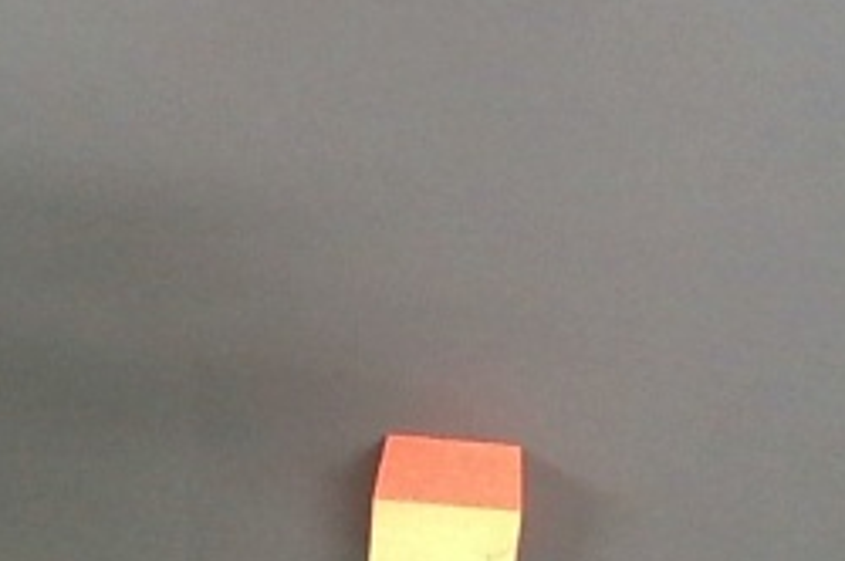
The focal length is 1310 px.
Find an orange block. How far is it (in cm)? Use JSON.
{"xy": [447, 491], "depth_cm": 53.8}
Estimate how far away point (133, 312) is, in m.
0.579
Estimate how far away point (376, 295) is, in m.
0.568
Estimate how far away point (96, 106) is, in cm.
55.6
